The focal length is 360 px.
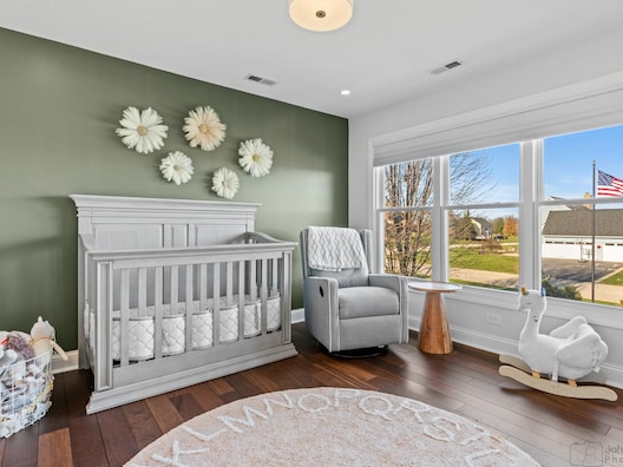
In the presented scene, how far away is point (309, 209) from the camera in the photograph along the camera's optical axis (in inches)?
160

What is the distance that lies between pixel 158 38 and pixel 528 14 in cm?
245

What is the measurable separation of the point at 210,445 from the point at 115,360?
912 millimetres

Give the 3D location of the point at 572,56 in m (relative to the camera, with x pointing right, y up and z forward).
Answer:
(1.87, 1.27, 2.46)

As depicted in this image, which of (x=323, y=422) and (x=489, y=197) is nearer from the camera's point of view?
(x=323, y=422)

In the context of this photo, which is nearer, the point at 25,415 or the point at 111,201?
the point at 25,415

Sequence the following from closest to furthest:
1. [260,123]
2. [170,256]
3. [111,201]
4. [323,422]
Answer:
1. [323,422]
2. [170,256]
3. [111,201]
4. [260,123]

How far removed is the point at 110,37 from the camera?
2542 mm

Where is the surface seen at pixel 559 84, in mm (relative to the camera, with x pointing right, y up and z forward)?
(1820, 1093, 2529)

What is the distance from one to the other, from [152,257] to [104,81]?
1563 mm

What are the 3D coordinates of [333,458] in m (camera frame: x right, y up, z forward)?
(0.10, -1.00, 1.59)

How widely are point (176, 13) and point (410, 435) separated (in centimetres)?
277

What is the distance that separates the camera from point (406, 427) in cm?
182

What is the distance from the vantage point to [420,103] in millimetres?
3492

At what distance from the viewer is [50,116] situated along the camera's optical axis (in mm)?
2632

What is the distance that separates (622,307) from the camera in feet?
7.78

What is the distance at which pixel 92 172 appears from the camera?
2.80m

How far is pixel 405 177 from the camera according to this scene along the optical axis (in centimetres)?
388

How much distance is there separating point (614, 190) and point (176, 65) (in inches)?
136

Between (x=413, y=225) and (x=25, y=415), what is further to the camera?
(x=413, y=225)

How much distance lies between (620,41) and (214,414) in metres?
3.42

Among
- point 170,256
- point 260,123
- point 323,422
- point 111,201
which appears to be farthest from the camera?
point 260,123

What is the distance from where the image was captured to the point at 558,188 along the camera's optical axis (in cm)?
268
